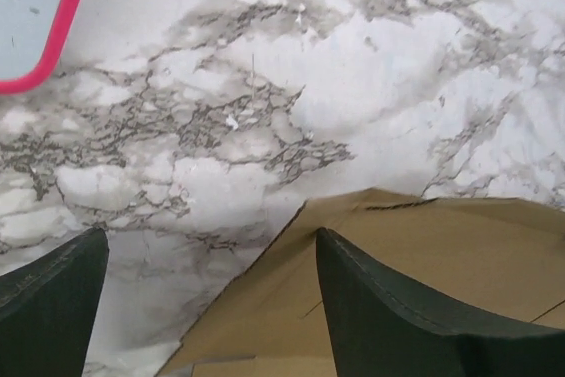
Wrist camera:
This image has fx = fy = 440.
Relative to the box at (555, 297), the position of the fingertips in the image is higher.
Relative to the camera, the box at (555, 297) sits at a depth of 237mm.
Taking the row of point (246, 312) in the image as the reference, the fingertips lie above it.
